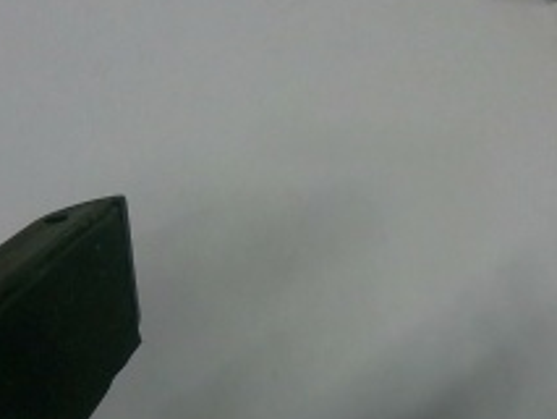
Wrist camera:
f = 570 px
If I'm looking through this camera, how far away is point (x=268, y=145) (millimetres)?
Somewhere near 163 mm.

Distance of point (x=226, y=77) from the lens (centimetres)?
I'd say 18 cm.

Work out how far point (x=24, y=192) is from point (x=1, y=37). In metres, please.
~0.05 m

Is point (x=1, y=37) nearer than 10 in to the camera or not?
Yes.

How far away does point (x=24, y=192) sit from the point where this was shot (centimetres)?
About 15 cm.

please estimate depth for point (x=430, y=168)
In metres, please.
Estimated at 0.17 m.

